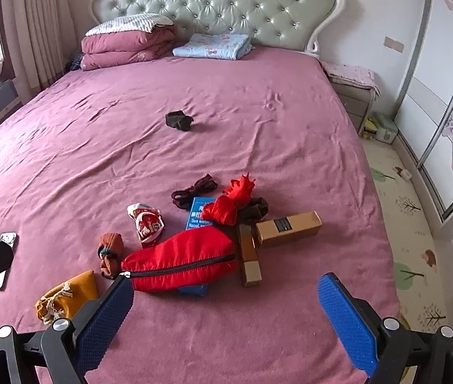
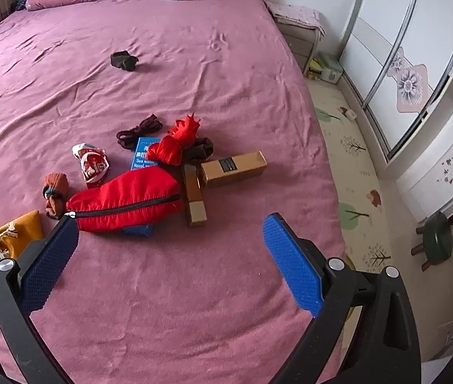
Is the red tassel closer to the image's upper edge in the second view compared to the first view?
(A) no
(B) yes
(B)
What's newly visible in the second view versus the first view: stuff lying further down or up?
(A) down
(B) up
(A)
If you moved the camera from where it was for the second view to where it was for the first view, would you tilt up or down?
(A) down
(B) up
(B)
